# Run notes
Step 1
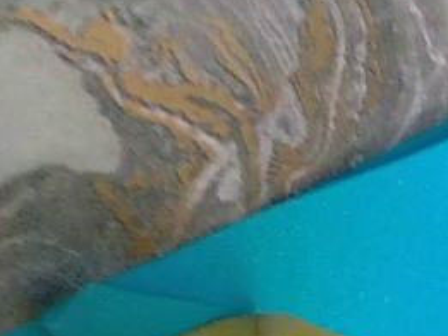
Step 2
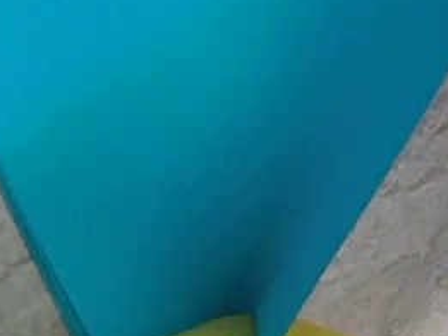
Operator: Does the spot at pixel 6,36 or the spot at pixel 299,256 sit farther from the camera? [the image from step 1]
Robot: spot at pixel 299,256
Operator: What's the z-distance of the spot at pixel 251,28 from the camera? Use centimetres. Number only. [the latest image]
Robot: 9.1
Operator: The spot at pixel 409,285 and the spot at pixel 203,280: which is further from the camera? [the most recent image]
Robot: spot at pixel 409,285
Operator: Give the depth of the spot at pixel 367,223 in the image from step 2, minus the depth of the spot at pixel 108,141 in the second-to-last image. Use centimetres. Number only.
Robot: 3.4
